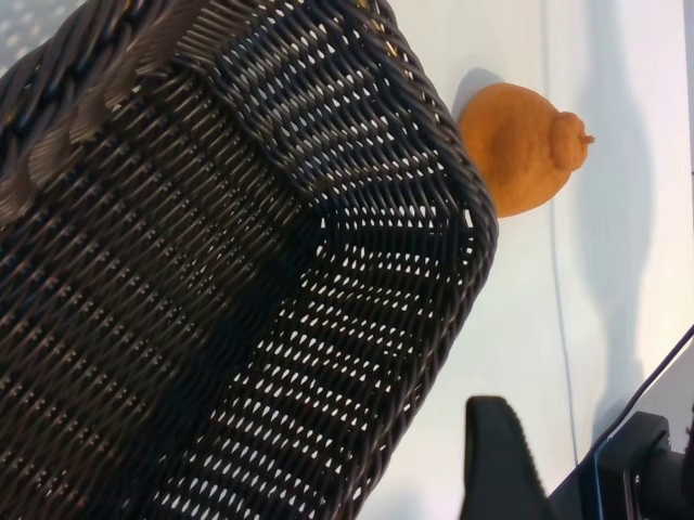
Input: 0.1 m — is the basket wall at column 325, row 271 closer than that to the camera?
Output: No
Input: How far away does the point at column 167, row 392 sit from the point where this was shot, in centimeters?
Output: Approx. 29.4 cm
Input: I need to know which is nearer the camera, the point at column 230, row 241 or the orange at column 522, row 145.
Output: The point at column 230, row 241
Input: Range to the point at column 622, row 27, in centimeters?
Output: Approx. 64.1 cm
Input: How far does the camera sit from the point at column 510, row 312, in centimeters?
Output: Approx. 52.1 cm
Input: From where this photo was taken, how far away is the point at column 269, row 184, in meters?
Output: Approx. 0.318 m
